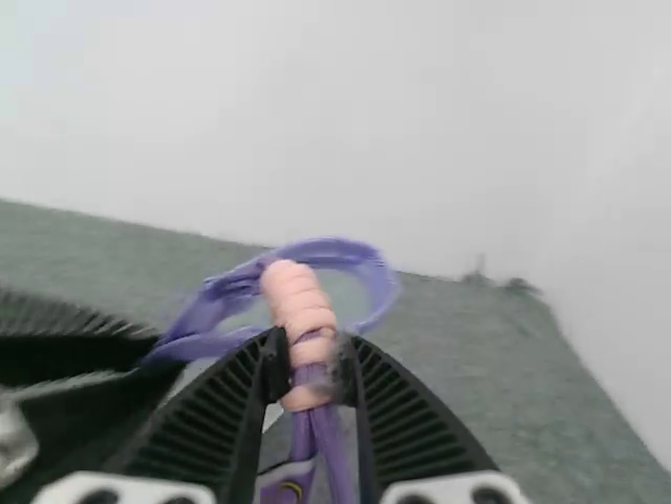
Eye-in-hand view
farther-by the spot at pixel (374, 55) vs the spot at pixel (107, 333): 34.8 cm
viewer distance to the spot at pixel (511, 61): 51.4 cm
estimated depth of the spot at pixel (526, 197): 62.3 cm
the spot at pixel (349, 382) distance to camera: 10.7 cm
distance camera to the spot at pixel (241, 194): 55.3 cm
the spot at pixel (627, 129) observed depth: 58.7 cm
